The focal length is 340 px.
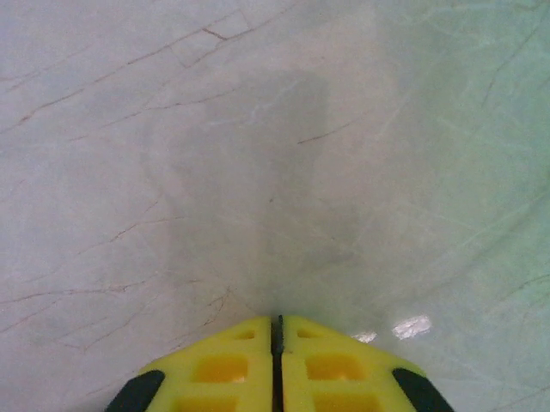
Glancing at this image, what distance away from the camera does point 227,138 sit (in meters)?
0.081

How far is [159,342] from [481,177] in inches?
3.80

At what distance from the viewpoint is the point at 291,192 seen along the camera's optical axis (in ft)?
0.277

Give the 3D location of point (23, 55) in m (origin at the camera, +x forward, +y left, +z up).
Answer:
(0.075, 0.056, 0.034)

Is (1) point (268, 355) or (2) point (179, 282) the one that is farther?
(2) point (179, 282)

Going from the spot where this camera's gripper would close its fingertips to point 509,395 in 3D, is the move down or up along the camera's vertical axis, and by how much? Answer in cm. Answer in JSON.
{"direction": "down", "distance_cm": 2.2}

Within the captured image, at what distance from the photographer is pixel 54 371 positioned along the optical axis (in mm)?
96

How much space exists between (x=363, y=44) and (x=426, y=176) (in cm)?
3.5

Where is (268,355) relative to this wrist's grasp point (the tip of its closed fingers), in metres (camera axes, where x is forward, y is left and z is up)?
(-0.025, 0.002, 0.005)

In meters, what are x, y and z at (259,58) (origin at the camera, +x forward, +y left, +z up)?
(0.076, 0.003, 0.034)

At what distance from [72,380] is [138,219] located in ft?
0.177

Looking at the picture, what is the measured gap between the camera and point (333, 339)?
0.074m

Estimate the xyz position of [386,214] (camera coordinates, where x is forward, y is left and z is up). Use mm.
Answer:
(86, -30, -2)

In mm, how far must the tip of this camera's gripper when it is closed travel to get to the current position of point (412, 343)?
40

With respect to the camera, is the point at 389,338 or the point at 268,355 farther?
the point at 389,338

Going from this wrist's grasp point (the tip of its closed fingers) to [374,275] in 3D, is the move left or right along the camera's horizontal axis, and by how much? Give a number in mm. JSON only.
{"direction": "right", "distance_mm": 26}

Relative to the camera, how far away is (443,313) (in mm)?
94

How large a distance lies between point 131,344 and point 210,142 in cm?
6.1

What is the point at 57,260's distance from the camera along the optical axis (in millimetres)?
87

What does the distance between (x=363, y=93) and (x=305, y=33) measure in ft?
0.062

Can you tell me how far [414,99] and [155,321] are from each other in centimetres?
8.8

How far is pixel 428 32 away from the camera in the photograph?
0.249 ft

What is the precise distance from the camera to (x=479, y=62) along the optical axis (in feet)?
0.256

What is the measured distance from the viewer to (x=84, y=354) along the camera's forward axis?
0.310ft

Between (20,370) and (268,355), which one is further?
(20,370)
